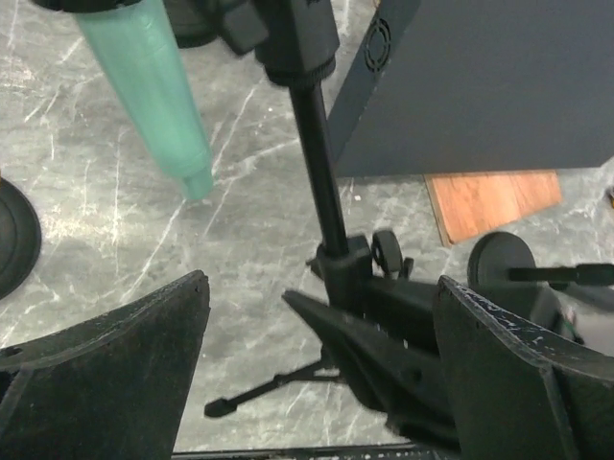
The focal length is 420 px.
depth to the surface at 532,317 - 15.3 centimetres
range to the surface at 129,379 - 9.6 centimetres
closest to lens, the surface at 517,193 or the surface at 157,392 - the surface at 157,392
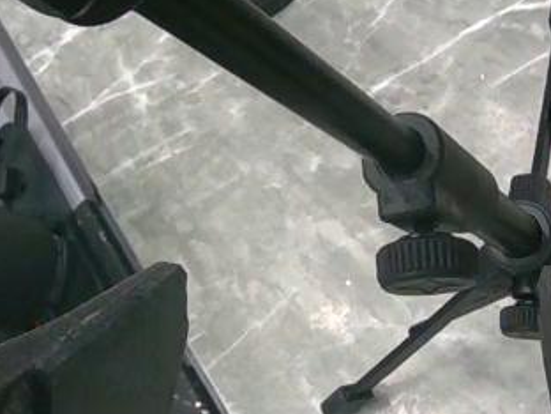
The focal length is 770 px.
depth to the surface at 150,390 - 13.3 centimetres
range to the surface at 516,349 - 29.0 centimetres
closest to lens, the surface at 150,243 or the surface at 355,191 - the surface at 355,191
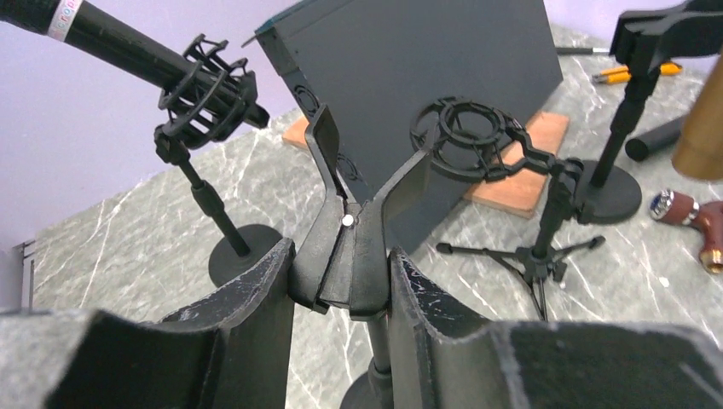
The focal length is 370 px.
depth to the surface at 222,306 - 8.3 centimetres
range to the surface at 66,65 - 52.7 centimetres
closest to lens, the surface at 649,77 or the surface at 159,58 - the surface at 159,58
